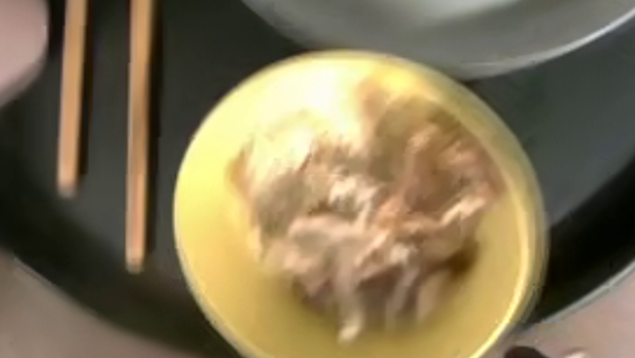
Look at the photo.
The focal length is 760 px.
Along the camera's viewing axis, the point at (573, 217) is 28.0 centimetres out.
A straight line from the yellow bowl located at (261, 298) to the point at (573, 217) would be 11.4 centimetres long.
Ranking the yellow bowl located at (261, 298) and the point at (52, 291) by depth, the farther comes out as the point at (52, 291).
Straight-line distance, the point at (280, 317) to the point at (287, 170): 5.1 centimetres.
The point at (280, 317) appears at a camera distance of 27.1 centimetres.
